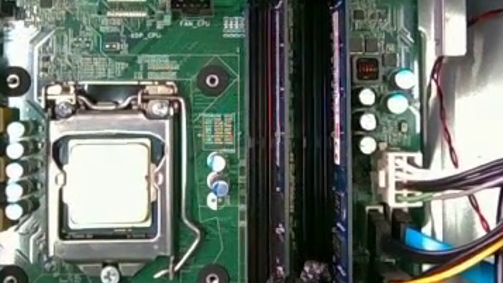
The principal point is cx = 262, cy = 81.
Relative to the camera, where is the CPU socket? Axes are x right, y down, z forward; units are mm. [-54, 34, 205]
